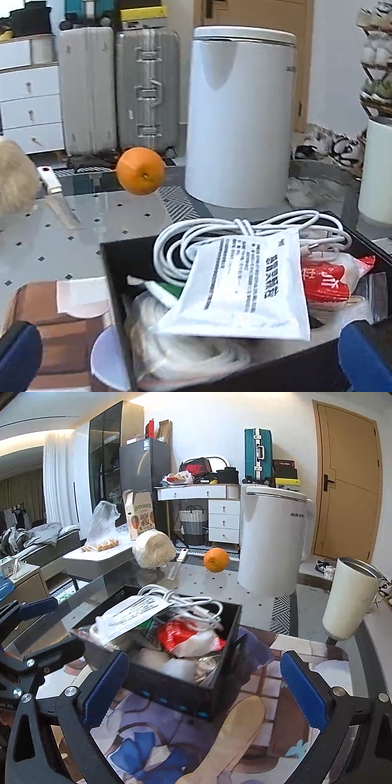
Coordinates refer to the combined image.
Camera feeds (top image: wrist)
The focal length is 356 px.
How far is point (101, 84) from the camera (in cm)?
175.4
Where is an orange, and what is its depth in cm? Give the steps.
Position in the image: (140, 171)
Edge pixels: (115, 171), (165, 171)
Size in the image = 165 - 115 = 50 px
Real size ~ 6.5 cm
Depth = focal length * real size / size in the image = 356 * 6.5 / 50 = 46.3 cm
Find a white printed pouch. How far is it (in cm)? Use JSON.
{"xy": [243, 293], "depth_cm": 16.9}
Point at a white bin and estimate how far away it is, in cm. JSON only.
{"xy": [240, 114], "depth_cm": 40.3}
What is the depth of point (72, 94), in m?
1.73
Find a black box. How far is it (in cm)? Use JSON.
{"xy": [228, 391], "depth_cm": 13.3}
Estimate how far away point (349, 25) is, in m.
1.97
